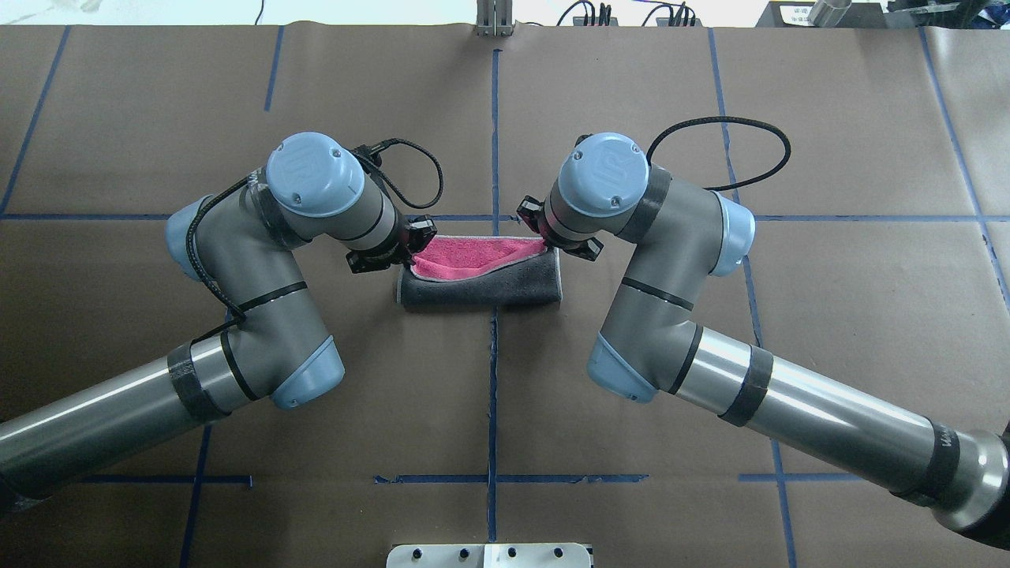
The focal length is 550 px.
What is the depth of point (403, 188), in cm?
91.9
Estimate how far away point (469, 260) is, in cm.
86.0
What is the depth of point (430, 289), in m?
0.819
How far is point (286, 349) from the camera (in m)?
0.524
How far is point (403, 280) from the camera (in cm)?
83.7
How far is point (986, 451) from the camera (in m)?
0.474
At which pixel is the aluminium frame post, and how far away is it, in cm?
(494, 17), 99.2 cm
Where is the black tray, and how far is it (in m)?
(786, 13), 1.102 m
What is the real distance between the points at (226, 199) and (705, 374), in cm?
47.7
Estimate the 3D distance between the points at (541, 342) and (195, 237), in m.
0.479
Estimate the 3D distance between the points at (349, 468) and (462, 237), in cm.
38.1
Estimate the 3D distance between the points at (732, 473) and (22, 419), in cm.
79.7
